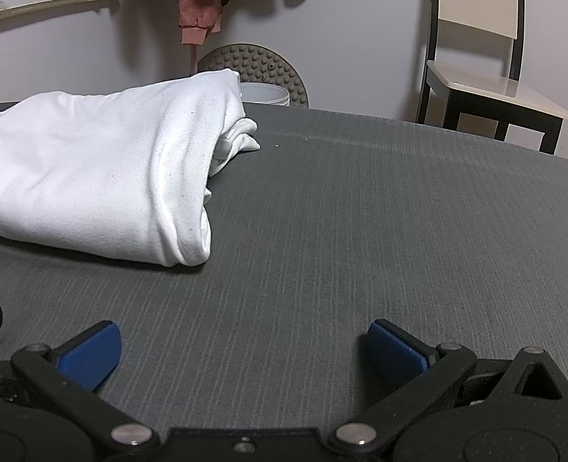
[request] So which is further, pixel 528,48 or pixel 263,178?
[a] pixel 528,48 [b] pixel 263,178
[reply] a
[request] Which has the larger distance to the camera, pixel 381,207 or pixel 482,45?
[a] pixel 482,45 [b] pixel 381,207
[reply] a
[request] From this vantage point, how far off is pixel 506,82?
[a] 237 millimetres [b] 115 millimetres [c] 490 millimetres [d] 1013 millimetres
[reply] d
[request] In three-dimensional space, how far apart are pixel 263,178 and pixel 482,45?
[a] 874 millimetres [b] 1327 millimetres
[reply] b
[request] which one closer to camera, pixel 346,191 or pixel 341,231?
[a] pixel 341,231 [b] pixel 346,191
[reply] a
